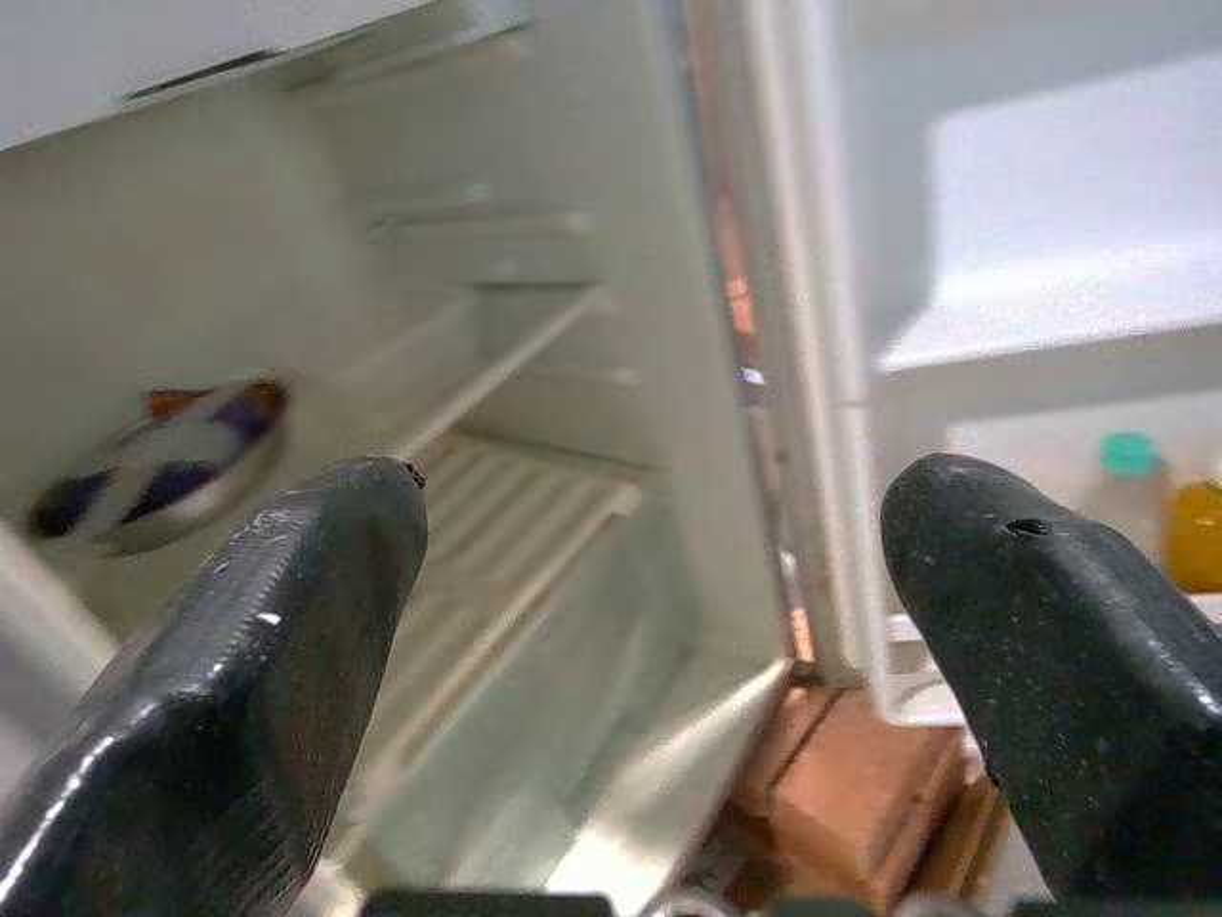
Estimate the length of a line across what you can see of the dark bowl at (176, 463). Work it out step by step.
True span ≈ 13.2 cm
Endpoints: (90, 543), (269, 378)
Span in the image = sqrt((269 - 90)^2 + (543 - 378)^2) = 243 px
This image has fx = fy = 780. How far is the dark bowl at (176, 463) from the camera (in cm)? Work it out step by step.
Depth = focal length * true span / span in the image = 780 * 13.2 / 243 = 42.4 cm
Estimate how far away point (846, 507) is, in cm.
48.5
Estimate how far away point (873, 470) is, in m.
0.473
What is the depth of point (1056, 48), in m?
0.386
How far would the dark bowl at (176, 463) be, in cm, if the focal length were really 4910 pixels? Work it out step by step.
Depth = focal length * true span / span in the image = 4910 * 13.2 / 243 = 266.7 cm
